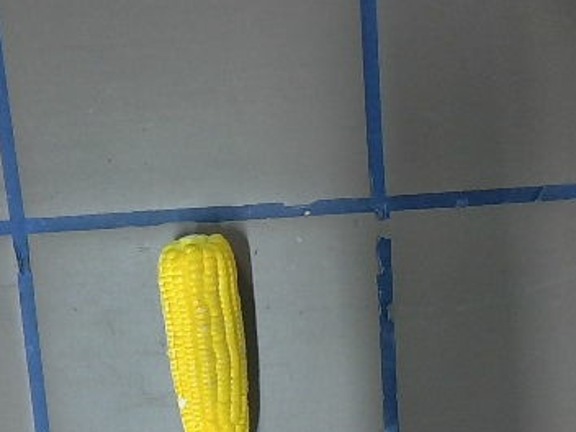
Pixel (377,380) — depth?
514 mm

What's the 3D distance pixel (436,360) to pixel (514,342)?
54 mm

How far would I have to move to get from pixel (337,247) to pixel (377,380) in a straight line?
96 mm

Checking: how far is pixel (334,270) from pixel (223,15)?
180 mm

depth of pixel (337,247)
504 mm

What distance is pixel (553,33) from the camera at?
484 mm

